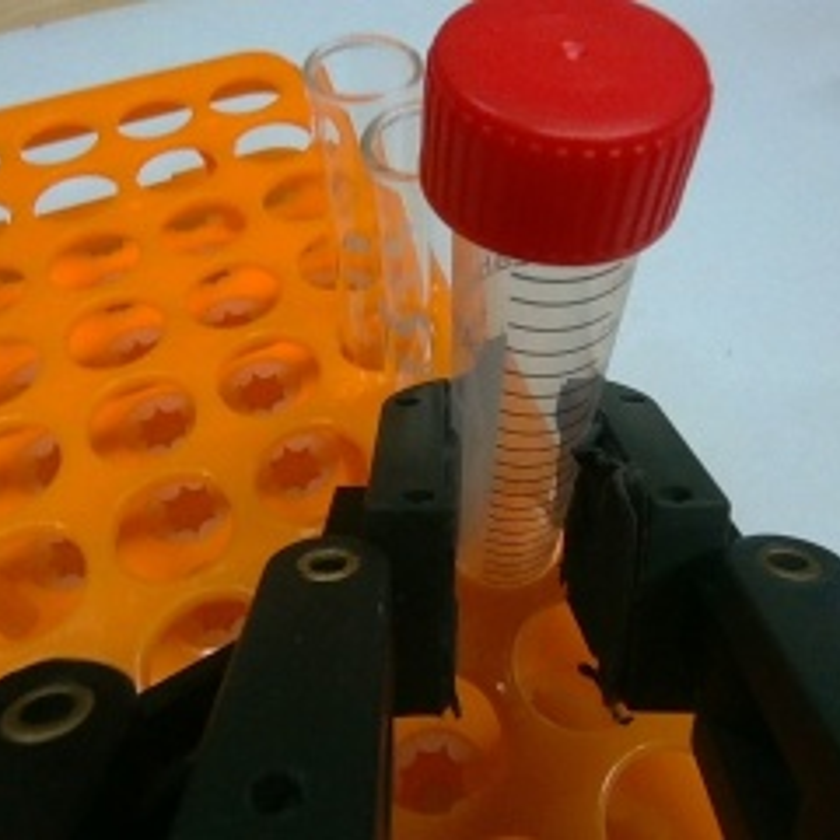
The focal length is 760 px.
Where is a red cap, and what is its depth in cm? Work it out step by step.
Location: (568, 78)
Edge pixels: (425, 133), (701, 133)
Span in the image = 701 - 425 = 276 px
True span ≈ 1.7 cm
Depth = focal length × true span / span in the image = 760 × 1.7 / 276 = 4.7 cm
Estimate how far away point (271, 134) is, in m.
0.18
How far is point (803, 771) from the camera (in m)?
0.05
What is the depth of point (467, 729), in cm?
9.3
